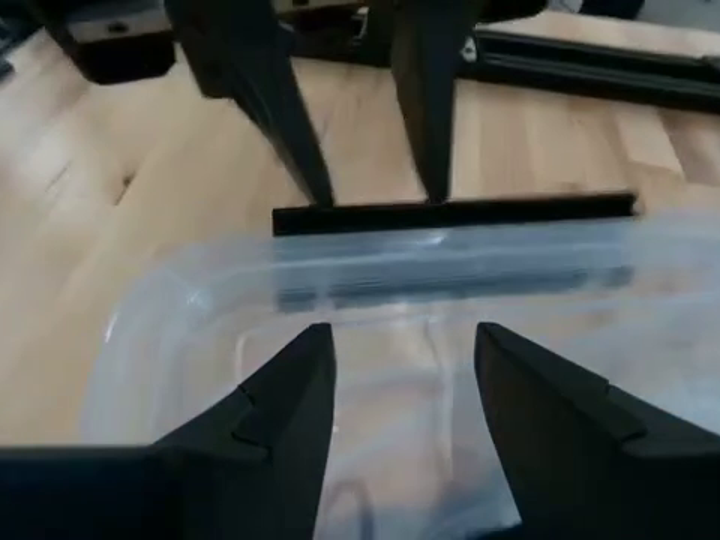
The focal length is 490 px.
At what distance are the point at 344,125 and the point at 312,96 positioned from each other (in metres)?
0.051

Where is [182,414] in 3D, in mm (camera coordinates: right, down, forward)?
(-94, 77, 258)

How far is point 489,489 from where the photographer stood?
0.805ft

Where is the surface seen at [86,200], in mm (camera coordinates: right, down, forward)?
(-199, -51, 351)

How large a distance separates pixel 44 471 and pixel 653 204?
1.451ft

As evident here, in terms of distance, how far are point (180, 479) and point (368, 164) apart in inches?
14.79

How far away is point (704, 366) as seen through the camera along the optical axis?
0.980 feet

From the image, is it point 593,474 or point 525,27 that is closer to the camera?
point 593,474

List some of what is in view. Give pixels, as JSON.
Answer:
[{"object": "clear lid", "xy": [507, 285]}]

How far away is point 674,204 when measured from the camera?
0.390 m

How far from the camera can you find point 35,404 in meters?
0.256

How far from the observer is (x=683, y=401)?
0.283 m

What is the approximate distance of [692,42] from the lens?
55.0 centimetres

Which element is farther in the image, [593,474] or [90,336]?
[90,336]

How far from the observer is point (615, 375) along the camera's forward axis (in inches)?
11.45

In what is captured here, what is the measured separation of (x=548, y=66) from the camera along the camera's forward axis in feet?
1.584

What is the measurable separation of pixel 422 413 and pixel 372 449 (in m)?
0.034

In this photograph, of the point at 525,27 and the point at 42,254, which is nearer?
the point at 42,254
